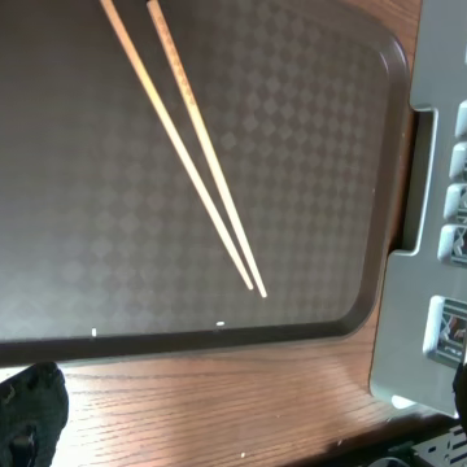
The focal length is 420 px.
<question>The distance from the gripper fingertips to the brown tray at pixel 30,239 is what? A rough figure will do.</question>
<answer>22 centimeters</answer>
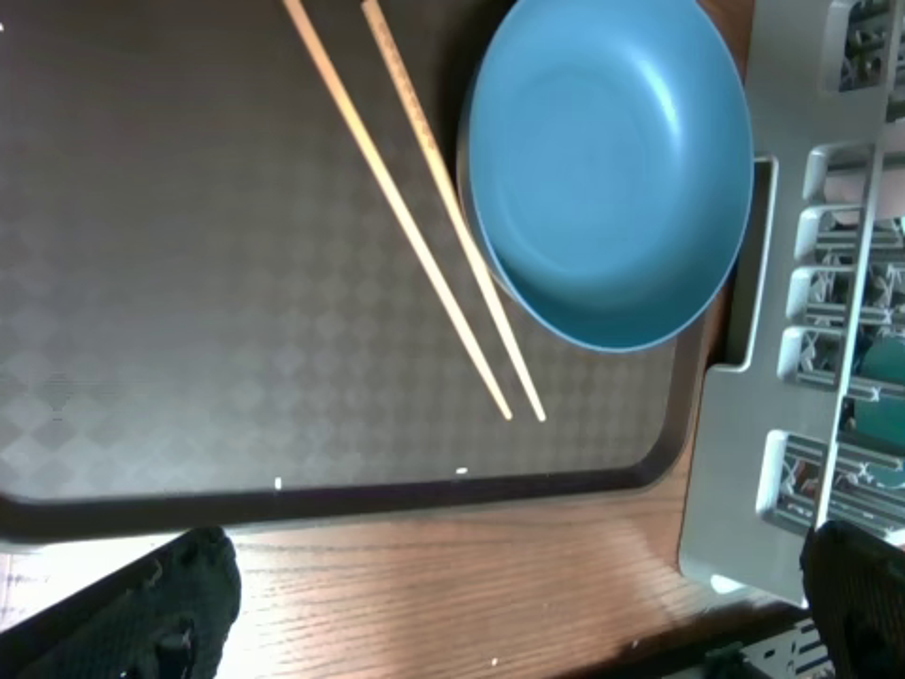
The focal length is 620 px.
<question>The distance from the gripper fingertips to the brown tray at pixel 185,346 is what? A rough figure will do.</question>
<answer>22 centimeters</answer>
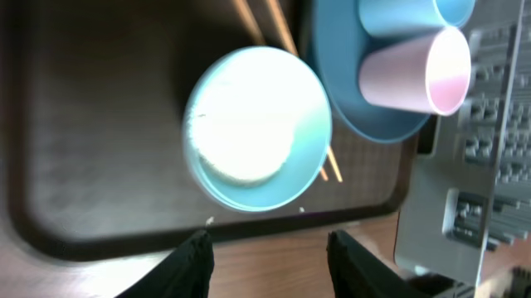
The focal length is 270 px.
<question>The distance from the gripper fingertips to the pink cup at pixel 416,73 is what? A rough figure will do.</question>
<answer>21 centimeters</answer>
